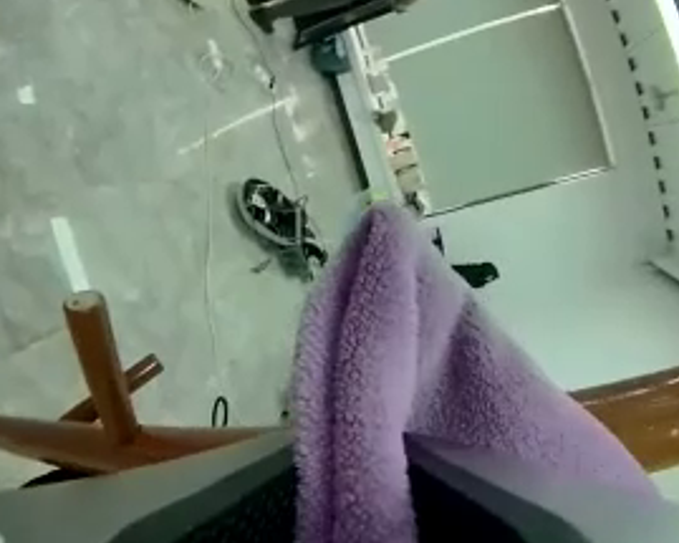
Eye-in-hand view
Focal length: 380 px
<question>the spot at [437, 231] or the spot at [589, 344] nearer to camera</question>
<answer>spot at [589, 344]</answer>
<question>For the log: distance between the spot at [241, 150] and the spot at [475, 114], in feet? No need to be exact.</question>
<answer>8</answer>
<question>Of the spot at [188, 132] and the spot at [241, 150], which lies nearer to the camera?</question>
<answer>spot at [188, 132]</answer>
<question>please estimate depth for the spot at [475, 114]
(Unit: feet) No need to be exact.</question>
<answer>11</answer>
<question>Checking: how far is the spot at [564, 322] from my camera right now, in feet? No need to be exact.</question>
<answer>9</answer>
<question>what is distance of the spot at [453, 223] to the camera
(Unit: feet) No need to be exact.</question>
<answer>12</answer>
<question>I'm wondering how far the spot at [437, 231] is from the spot at [589, 344]. (Unit: feet) No need to be exact.</question>
<answer>6</answer>
